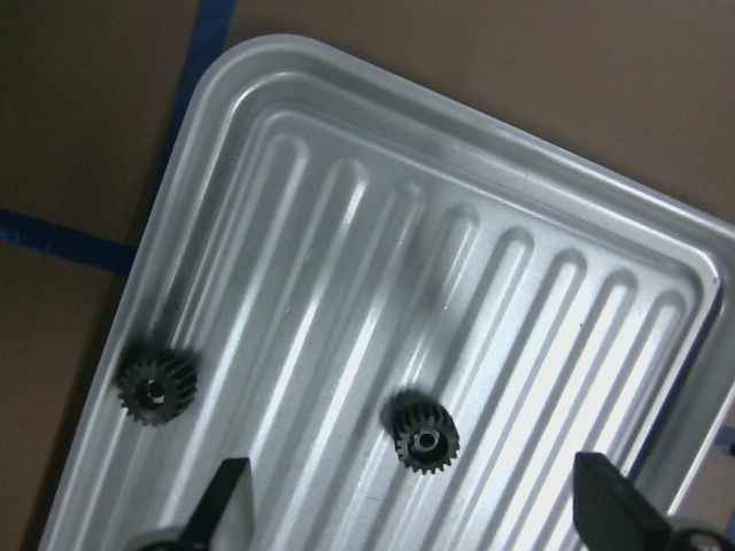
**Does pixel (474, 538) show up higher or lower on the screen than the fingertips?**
In the picture, pixel (474, 538) appears lower than the fingertips.

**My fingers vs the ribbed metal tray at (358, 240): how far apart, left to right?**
Estimate: 0.015 m left.

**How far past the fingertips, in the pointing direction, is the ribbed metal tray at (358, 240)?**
About 0.021 m, forward only.

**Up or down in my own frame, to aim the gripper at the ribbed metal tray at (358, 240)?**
It's up.

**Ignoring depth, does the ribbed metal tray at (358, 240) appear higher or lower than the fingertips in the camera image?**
In the camera image, the ribbed metal tray at (358, 240) appears higher than the fingertips.

